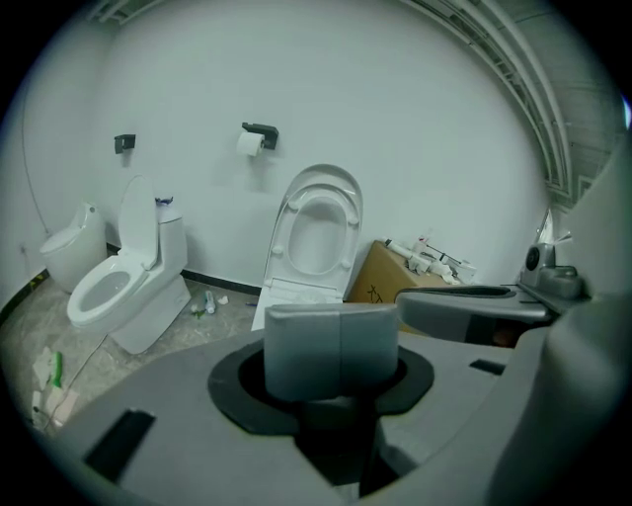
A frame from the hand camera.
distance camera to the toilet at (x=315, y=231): 66.2 centimetres.
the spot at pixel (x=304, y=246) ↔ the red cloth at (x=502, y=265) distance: Not in the image.
